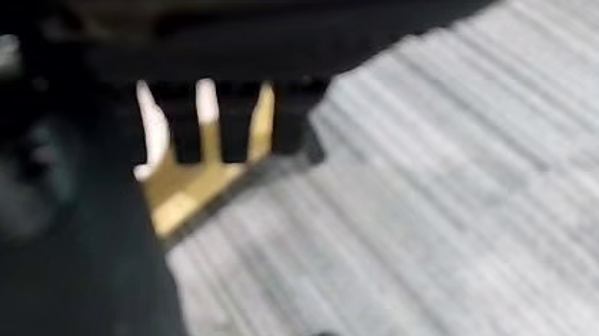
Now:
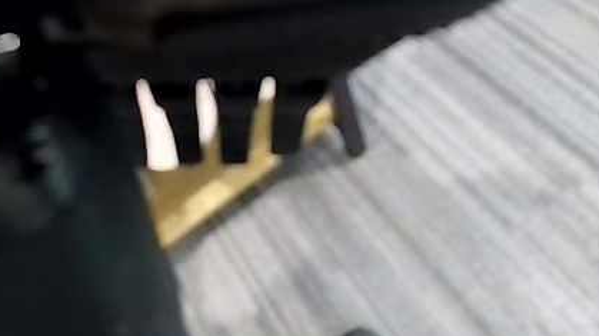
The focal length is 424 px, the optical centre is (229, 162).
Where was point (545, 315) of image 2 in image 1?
[498, 312]
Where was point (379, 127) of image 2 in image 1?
[338, 135]
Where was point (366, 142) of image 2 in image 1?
[326, 149]
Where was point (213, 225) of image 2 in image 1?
[182, 235]
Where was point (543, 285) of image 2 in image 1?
[496, 283]
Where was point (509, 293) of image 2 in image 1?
[464, 293]
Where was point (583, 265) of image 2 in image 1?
[533, 262]
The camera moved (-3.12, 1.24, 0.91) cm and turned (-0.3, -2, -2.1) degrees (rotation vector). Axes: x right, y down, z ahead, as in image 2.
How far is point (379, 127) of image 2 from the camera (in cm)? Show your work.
Match in image 1: (338, 135)
Lens distortion: small
With the camera's turn undone = (338, 135) rotated by (0.3, 2, 2.1) degrees = (355, 137)
Parallax in x = 355 − 379 = -24 px
Pixels from centre = 355 − 229 = 126 px
Depth = (focal length × move right − pixels from centre × move ahead) ÷ parallax = (424 × (-3.12) − 126 × 0.91) ÷ (-24) = (-1322.88 − 114.66) ÷ (-24) = -1437.54 ÷ (-24) = 59.9 cm
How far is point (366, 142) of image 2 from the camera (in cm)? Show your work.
Match in image 1: (326, 149)
Lens distortion: small
With the camera's turn undone = (326, 149) rotated by (0.3, 2, 2.1) degrees = (342, 151)
Parallax in x = 342 − 366 = -24 px
Pixels from centre = 342 − 229 = 113 px
Depth = (focal length × move right − pixels from centre × move ahead) ÷ parallax = (424 × (-3.12) − 113 × 0.91) ÷ (-24) = (-1322.88 − 102.83) ÷ (-24) = -1425.71 ÷ (-24) = 59.4 cm
